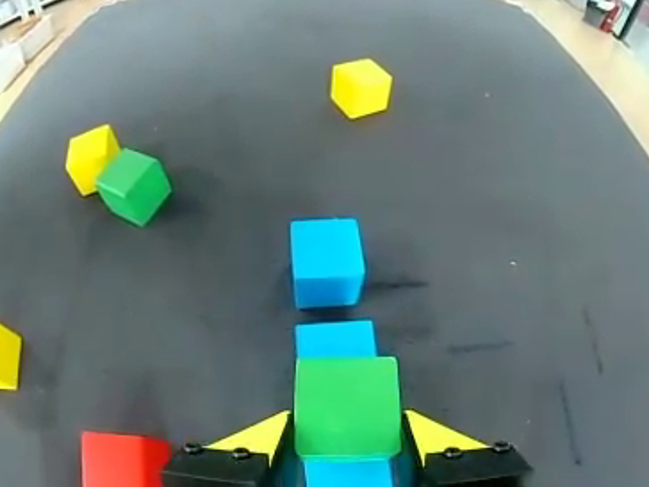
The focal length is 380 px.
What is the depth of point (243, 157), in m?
0.222
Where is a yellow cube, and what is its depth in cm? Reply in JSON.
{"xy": [359, 88], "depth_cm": 23.0}
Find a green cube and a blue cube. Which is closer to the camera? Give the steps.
Green cube: at (346, 398), depth: about 10.3 cm
Blue cube: at (327, 261), depth: about 15.9 cm
Depths: 10.3 < 15.9
Closer: green cube
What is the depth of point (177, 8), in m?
0.341
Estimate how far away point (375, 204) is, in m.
0.215
